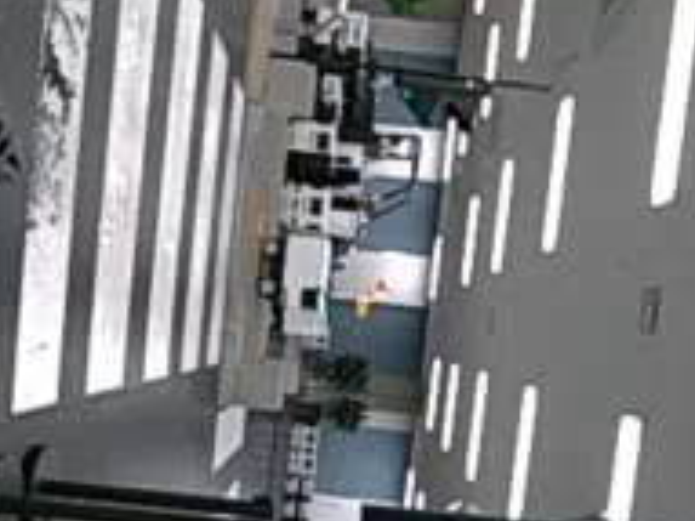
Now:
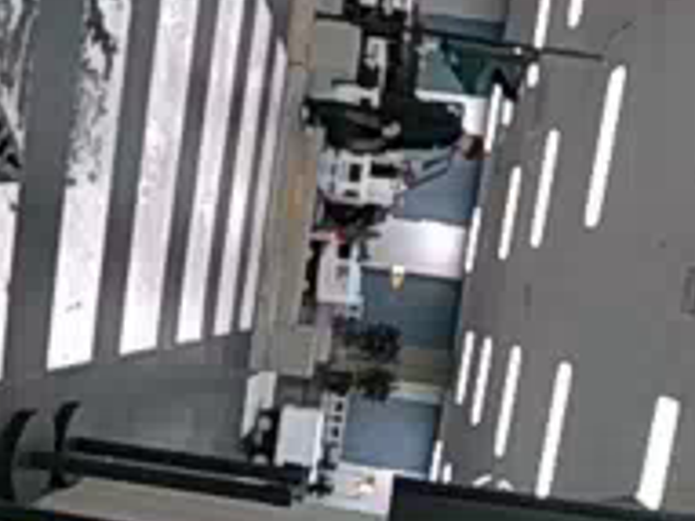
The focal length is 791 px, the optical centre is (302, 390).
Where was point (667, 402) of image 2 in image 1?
[630, 421]
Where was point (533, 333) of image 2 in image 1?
[498, 358]
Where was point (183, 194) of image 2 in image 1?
[146, 234]
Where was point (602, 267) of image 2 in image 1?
[562, 291]
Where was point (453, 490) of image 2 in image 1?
[422, 516]
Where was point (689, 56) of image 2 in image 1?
[633, 86]
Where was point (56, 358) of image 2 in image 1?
[21, 402]
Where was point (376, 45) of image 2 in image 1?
[332, 82]
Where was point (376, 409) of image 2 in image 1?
[347, 440]
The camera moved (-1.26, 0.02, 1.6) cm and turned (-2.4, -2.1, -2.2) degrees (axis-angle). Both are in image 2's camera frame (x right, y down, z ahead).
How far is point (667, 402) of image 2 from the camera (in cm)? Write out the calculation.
Match in image 1: (630, 421)
Lens distortion: small
Without the rotation = (630, 421) rotated by (2.4, 2.1, 2.2) degrees = (663, 401)
Disparity in x = 663 - 667 = -4 px, too small to triangulate
Depth ≈ 432.5 cm
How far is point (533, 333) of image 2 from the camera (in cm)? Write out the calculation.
Match in image 1: (498, 358)
Lens distortion: small
Without the rotation = (498, 358) rotated by (2.4, 2.1, 2.2) degrees = (531, 332)
Disparity in x = 531 - 533 = -2 px, too small to triangulate
Depth ≈ 818.6 cm
